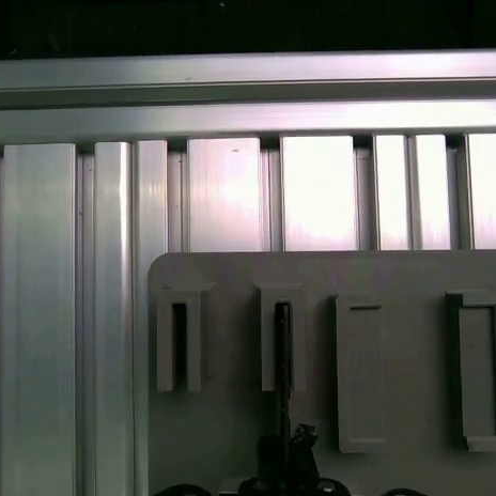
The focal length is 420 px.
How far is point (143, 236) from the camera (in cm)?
17.7
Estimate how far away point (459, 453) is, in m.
0.17
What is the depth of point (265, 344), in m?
0.15
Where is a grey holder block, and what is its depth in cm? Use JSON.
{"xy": [478, 312], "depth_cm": 16.1}
